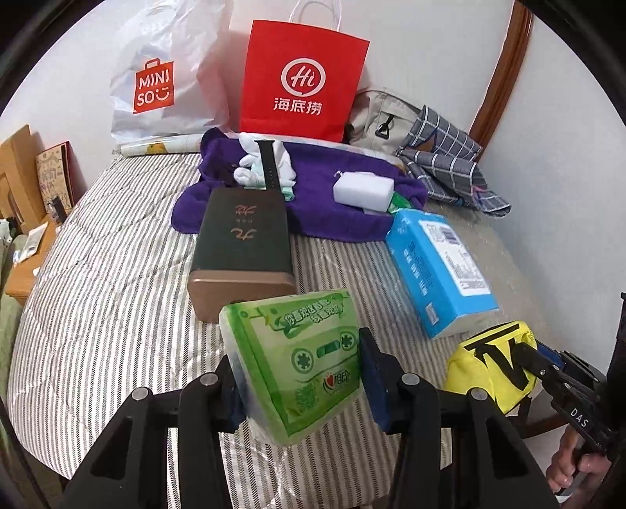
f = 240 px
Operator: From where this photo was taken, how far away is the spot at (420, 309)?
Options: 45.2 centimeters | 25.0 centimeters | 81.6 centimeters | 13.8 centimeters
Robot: 25.0 centimeters
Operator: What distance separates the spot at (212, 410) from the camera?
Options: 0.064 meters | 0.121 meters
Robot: 0.064 meters
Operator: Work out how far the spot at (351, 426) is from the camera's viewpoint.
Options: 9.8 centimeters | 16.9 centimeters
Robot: 16.9 centimeters
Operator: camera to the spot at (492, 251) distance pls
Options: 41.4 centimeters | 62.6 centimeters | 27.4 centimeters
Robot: 41.4 centimeters
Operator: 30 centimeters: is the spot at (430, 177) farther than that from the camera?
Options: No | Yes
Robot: Yes
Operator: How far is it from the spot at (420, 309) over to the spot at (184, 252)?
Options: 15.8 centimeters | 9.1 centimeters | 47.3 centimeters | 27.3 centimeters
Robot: 27.3 centimeters
